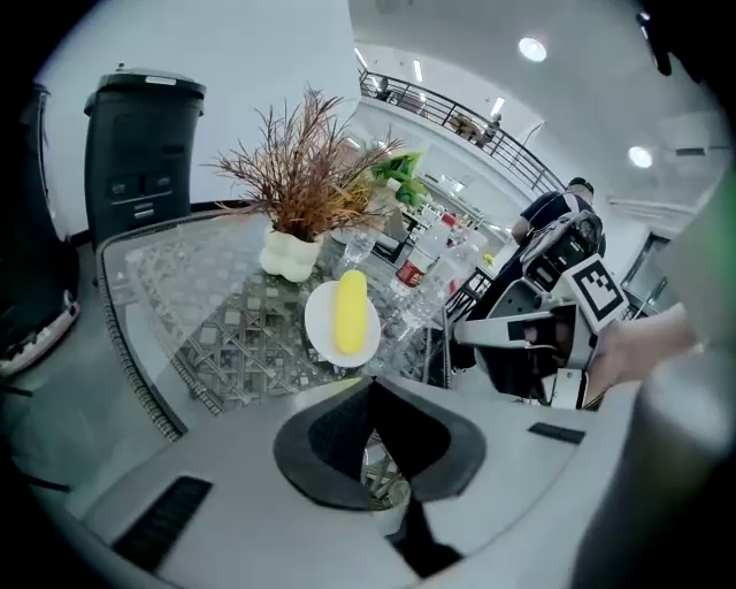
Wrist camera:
the point at x=254, y=255 range from camera (mm) = 296
depth to the point at x=289, y=375 (mm) = 183
camera range to the point at x=306, y=155 (mm) = 155
real distance the point at x=349, y=260 to the point at x=289, y=375 (mm) = 337
camera range to the point at x=429, y=177 (mm) = 3622
distance from camera to the point at x=349, y=260 (mm) = 462
farther from lens, the point at x=360, y=319 or the point at x=253, y=333 = point at x=360, y=319
